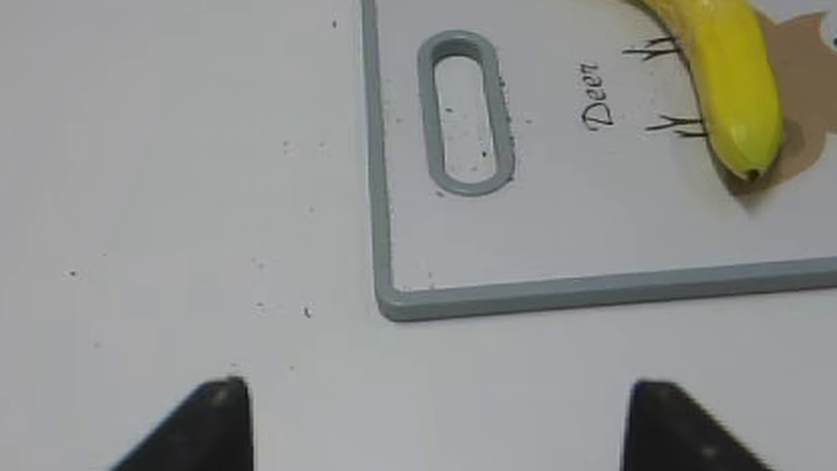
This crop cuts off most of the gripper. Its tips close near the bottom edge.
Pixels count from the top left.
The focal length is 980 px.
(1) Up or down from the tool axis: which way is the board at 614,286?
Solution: You'd move down.
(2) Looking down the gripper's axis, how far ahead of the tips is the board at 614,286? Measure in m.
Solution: The board at 614,286 is 0.262 m ahead.
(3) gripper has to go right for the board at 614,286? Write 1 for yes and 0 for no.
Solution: 1
